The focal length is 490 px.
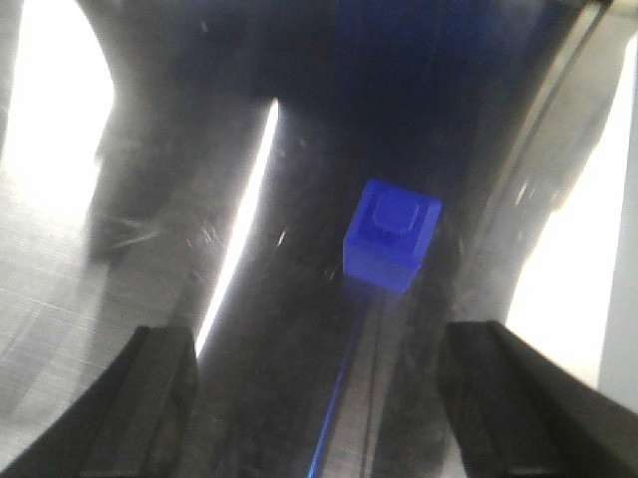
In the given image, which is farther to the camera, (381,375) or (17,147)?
(17,147)

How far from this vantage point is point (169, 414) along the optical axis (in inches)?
3.47

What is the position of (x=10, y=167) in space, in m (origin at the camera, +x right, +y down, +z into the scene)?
(-0.239, -0.043, 0.381)

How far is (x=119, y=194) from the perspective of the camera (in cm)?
37.1

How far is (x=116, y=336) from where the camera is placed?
13.00 inches

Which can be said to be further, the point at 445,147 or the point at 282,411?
the point at 445,147

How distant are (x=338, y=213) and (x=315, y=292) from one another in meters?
0.06

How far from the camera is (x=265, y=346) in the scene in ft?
1.08

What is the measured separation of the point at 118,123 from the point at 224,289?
16.7 centimetres

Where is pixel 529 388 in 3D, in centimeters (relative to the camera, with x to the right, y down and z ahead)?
(3.6, 2.9, 8.6)

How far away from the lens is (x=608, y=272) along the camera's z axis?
1.139 ft

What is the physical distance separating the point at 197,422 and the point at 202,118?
0.23m

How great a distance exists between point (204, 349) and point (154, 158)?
15.5cm

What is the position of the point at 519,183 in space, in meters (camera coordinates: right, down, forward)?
(0.151, -0.030, 0.375)

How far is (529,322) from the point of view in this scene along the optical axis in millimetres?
334

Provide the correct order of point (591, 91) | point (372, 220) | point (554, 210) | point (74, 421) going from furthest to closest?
point (591, 91) → point (554, 210) → point (372, 220) → point (74, 421)

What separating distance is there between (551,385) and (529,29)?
0.43m

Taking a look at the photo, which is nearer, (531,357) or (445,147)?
(531,357)

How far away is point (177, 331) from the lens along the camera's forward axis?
0.10m

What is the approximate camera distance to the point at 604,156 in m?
0.38

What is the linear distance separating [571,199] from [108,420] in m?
0.37

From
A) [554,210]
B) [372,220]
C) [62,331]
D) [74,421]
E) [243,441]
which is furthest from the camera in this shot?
[554,210]

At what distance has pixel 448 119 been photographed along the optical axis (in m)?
0.40
